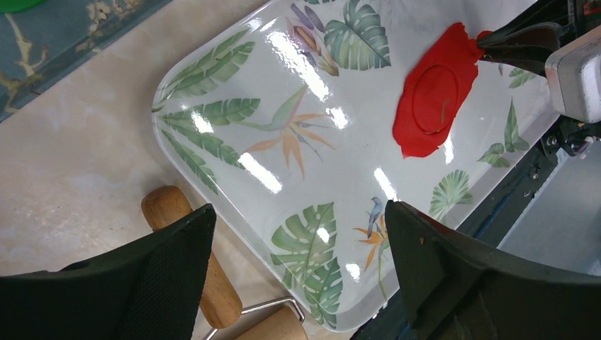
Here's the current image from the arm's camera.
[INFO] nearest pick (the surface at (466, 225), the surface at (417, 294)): The surface at (417, 294).
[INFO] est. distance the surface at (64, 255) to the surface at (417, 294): 21.8 centimetres.
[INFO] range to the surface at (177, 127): 21.2 centimetres.
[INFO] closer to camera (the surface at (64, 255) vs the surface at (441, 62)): The surface at (64, 255).
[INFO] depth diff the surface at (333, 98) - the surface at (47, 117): 8.1 centimetres.
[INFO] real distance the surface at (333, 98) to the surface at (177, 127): 12.5 centimetres.
